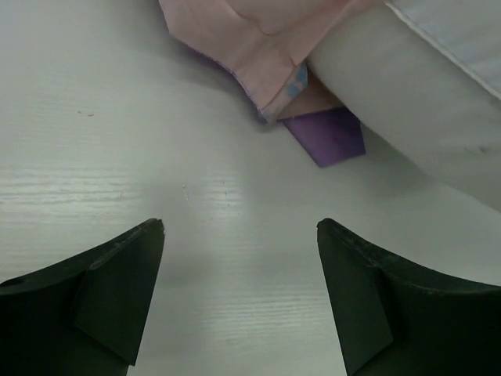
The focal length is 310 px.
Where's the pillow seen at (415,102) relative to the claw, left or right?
My answer: right.
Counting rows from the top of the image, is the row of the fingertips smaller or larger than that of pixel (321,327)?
The row number is smaller for the fingertips.
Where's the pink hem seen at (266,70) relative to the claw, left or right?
My answer: right.
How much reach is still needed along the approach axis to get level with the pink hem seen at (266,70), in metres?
About 0.115 m along the axis.
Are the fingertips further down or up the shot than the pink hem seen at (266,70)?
The fingertips are further down in the shot.
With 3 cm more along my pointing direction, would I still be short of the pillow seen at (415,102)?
Yes
